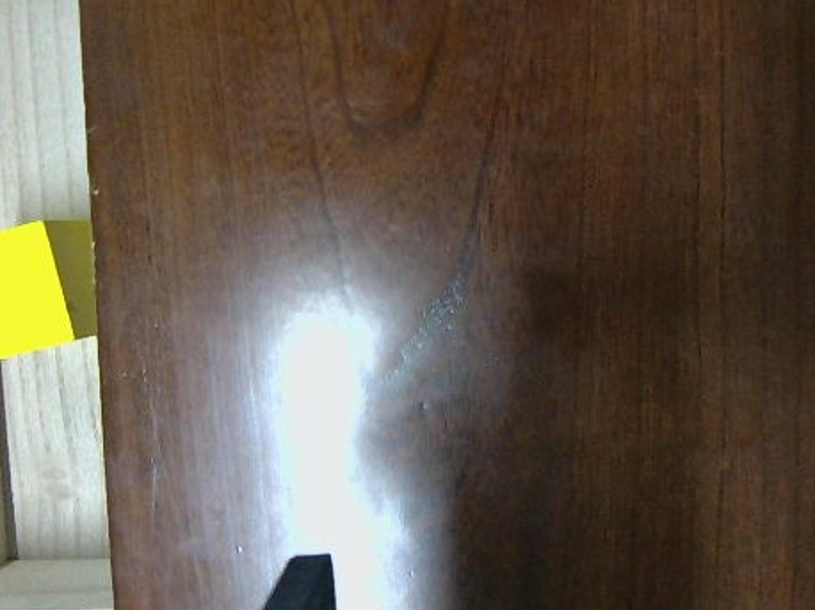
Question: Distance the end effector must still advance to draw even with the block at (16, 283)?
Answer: I'd say 17.5 cm.

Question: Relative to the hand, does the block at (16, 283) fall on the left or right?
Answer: Confirmed: left.

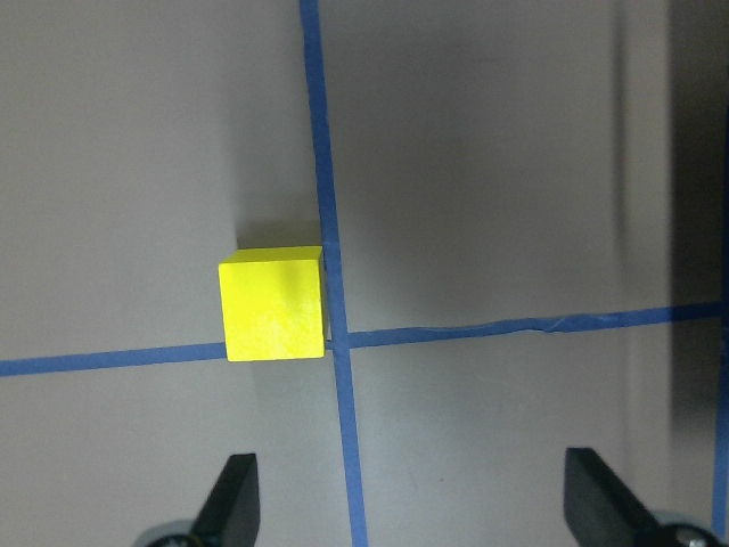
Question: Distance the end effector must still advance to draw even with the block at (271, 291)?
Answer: I'd say 10.7 cm.

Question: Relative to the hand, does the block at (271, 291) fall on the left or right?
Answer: Confirmed: left.

